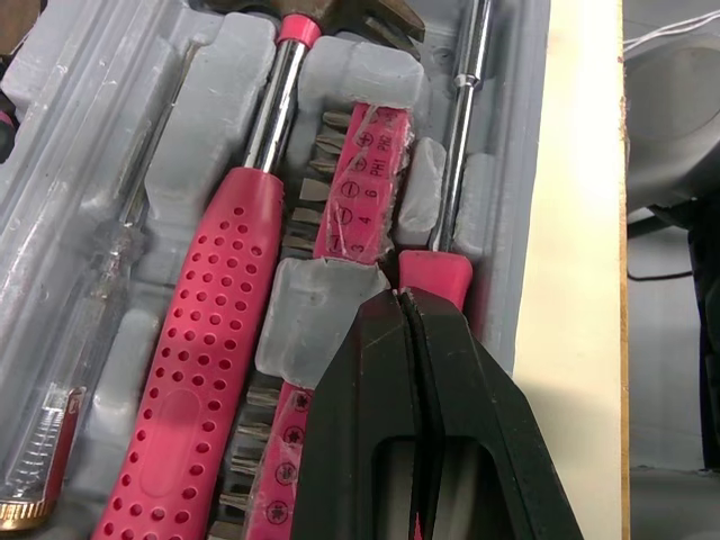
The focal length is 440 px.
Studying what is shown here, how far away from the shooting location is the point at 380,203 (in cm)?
11.6

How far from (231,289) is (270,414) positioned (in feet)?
0.101

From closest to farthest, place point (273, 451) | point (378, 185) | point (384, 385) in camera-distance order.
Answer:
point (384, 385), point (273, 451), point (378, 185)

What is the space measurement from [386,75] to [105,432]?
0.119 m

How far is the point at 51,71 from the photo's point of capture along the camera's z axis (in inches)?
4.79

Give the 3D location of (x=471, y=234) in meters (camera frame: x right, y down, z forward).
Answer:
(0.029, -0.009, 0.118)

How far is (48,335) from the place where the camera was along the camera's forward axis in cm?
10.2

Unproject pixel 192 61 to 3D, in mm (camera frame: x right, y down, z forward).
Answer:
(-50, -61, 128)

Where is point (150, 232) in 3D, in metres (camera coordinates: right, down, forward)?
(-0.056, -0.009, 0.115)

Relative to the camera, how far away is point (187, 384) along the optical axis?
99 mm

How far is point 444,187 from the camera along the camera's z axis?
0.402 feet

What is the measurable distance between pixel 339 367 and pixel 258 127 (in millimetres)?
80

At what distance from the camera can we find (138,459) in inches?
3.68

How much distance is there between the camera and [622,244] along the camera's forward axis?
0.137m

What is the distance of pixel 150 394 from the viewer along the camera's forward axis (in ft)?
0.324

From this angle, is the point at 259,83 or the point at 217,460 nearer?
the point at 217,460

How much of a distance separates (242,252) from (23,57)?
87 mm

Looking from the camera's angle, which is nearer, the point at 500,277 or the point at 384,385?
the point at 384,385

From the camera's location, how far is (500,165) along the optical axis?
0.409ft

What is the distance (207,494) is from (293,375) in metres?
0.031

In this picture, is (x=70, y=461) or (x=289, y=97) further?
(x=289, y=97)

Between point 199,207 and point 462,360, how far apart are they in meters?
0.081

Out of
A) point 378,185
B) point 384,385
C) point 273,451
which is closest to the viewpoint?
point 384,385
